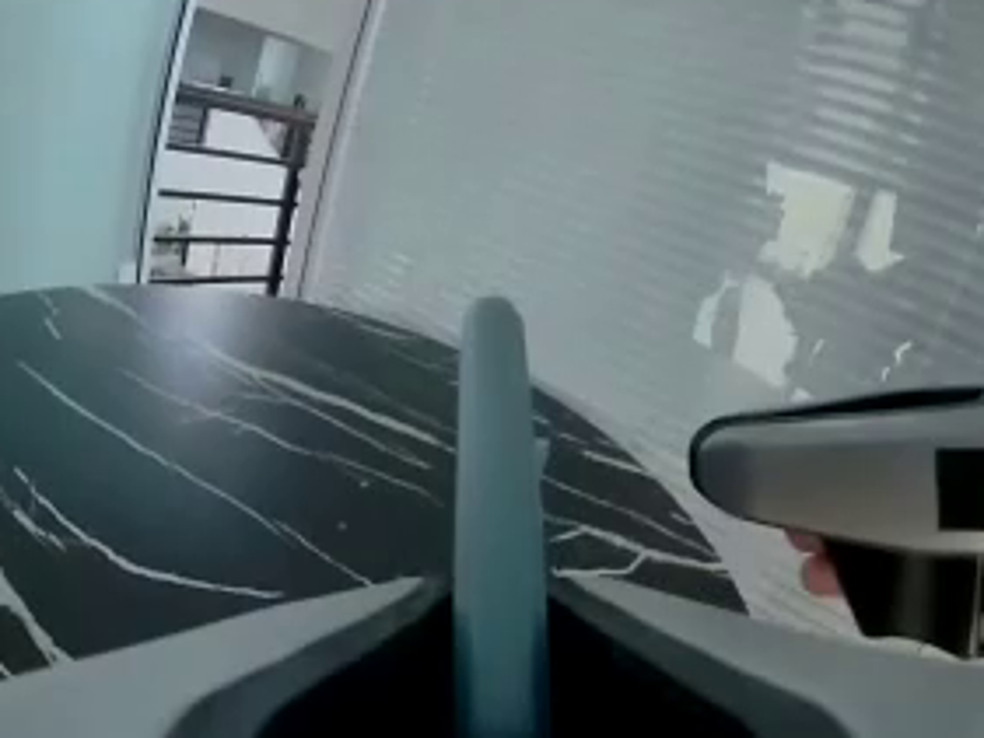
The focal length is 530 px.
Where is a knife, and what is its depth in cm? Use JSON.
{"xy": [495, 494], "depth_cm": 10.5}
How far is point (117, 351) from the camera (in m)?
0.45
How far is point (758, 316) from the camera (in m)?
0.55
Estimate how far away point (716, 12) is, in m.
0.54
